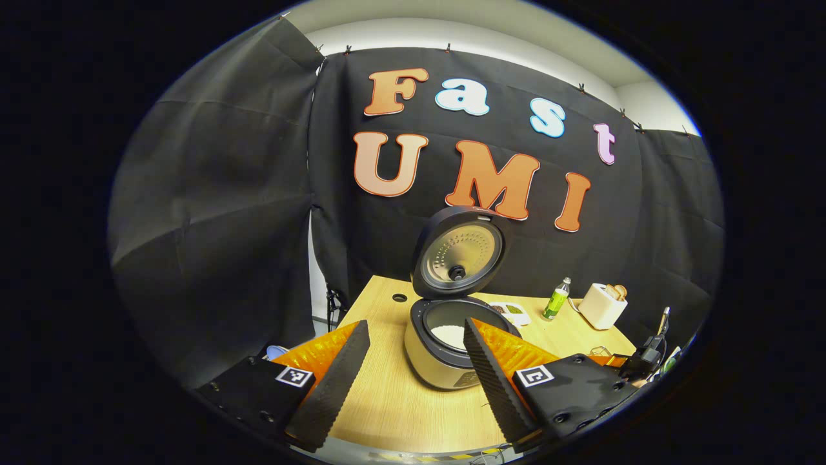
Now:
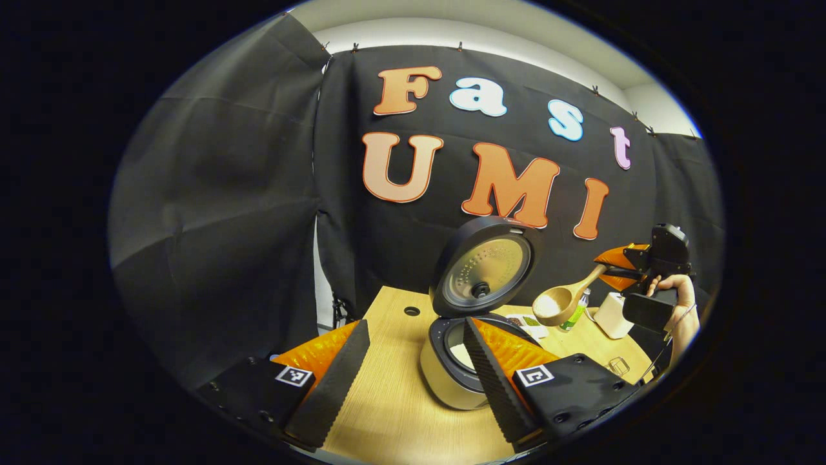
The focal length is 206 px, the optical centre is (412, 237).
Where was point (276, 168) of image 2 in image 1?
[274, 166]
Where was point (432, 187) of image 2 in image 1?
[417, 182]
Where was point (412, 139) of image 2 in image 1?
[399, 138]
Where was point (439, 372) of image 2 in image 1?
[421, 350]
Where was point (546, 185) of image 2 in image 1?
[526, 179]
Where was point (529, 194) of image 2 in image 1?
[509, 187]
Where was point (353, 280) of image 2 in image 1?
[345, 271]
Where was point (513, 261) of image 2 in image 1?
[486, 247]
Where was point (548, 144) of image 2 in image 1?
[529, 141]
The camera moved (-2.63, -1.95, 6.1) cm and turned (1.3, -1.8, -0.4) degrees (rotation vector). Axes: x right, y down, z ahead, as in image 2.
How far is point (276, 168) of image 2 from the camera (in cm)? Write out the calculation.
Match in image 1: (274, 166)
Lens distortion: too large to triangulate
Depth by eye ≈ 58.7 cm
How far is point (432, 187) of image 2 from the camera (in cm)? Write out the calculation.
Match in image 1: (417, 182)
Lens distortion: too large to triangulate
Depth by eye ≈ 76.2 cm
